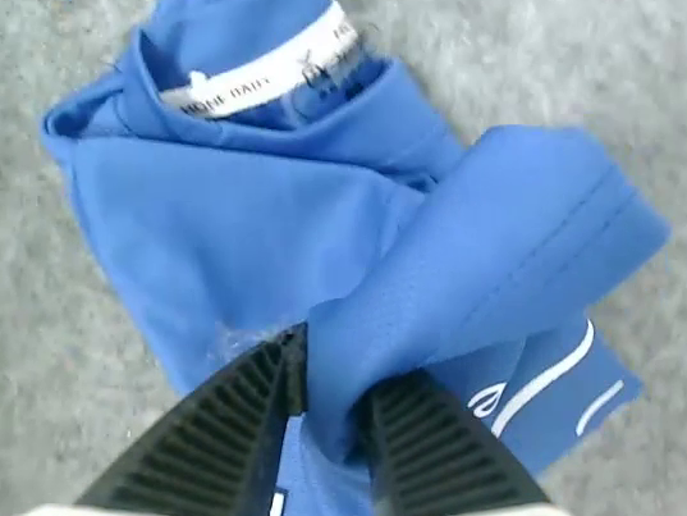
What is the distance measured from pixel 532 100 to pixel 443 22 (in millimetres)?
38

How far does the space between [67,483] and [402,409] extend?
0.15 meters

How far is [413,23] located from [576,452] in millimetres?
159

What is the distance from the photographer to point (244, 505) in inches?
3.35

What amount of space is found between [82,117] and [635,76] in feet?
0.56

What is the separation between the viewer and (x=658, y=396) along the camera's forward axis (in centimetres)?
20.5

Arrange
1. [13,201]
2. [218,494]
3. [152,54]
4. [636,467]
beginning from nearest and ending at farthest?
[218,494]
[152,54]
[13,201]
[636,467]

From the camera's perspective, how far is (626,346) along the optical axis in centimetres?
20.0

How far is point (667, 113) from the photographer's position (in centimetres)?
18.4

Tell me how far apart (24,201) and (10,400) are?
0.07 meters

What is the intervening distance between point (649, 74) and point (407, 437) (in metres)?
0.15

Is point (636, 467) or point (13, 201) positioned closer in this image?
point (13, 201)

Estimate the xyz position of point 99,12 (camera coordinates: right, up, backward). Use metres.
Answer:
(-0.070, 0.071, -0.169)

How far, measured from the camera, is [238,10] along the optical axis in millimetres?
155

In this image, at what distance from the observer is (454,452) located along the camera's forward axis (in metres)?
0.09

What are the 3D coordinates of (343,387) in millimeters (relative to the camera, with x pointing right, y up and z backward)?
(0, -27, -120)

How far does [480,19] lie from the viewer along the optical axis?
175mm

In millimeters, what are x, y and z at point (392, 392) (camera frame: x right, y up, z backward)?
(10, -26, -113)

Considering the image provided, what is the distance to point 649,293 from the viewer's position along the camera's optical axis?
7.74 inches

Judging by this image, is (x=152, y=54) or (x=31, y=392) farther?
(x=31, y=392)

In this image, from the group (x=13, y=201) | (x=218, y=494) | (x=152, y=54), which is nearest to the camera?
(x=218, y=494)

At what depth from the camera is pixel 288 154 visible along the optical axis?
15.8 cm

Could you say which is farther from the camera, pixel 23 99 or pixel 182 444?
pixel 23 99
